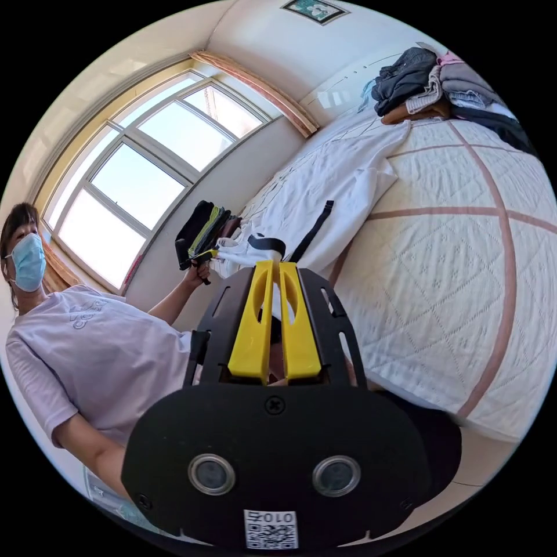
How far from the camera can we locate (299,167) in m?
0.673

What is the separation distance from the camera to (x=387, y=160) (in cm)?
20.8

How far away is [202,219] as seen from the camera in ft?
2.948

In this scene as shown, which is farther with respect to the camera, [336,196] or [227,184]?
[227,184]

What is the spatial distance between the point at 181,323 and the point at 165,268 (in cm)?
54.5

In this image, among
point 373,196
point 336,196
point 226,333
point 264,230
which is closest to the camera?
point 226,333

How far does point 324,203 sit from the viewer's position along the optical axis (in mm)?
279

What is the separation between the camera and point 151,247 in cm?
108.6

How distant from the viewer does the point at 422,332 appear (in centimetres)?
9.3

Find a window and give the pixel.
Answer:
(139, 174)

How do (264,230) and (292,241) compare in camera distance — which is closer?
(292,241)

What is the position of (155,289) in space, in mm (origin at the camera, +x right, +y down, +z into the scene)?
(-1041, 37, 1151)

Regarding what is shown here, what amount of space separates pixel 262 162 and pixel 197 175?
0.652 meters

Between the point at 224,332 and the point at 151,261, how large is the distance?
1475 mm

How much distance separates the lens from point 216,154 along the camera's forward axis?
131.2cm

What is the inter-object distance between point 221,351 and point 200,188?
1555 millimetres

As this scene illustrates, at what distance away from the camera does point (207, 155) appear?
127.6 centimetres

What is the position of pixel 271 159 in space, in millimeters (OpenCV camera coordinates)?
(-74, -1274, 1362)
